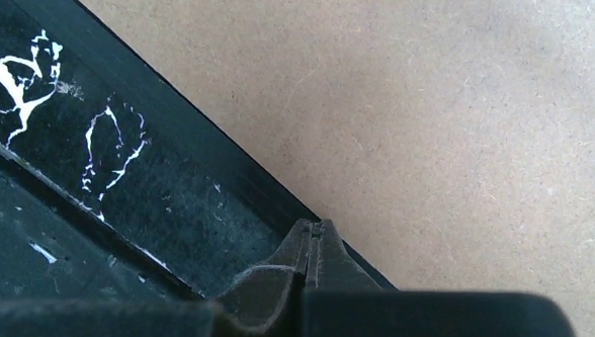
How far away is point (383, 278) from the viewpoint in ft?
0.510

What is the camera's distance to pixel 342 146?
5.92 inches

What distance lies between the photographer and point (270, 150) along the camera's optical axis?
0.154 meters

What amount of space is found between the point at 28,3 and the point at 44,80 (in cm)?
2.8

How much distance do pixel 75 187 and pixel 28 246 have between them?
3.9 centimetres

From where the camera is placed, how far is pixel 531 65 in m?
0.135

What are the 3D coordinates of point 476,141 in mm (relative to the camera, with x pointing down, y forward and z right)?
(-9, 142, 60)

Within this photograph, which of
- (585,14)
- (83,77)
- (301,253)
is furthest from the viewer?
(83,77)

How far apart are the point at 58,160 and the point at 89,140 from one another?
0.017 meters

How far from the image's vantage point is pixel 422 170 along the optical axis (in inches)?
5.79

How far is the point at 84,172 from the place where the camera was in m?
0.181

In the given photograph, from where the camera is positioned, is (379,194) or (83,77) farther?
(83,77)

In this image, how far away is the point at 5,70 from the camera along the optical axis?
178 millimetres

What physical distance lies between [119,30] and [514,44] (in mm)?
130

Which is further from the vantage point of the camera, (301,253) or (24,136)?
(24,136)

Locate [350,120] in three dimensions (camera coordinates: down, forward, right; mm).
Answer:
(-16, 148, 18)

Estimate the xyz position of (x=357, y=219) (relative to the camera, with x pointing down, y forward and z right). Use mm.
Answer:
(18, 153, 22)

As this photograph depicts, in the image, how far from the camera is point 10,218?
0.642 feet

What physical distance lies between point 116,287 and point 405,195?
12.9 centimetres

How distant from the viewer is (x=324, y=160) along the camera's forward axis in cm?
15.2

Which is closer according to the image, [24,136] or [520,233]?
[520,233]

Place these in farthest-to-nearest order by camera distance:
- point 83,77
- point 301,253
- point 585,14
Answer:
point 83,77 > point 585,14 > point 301,253

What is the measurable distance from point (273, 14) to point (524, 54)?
0.082 metres
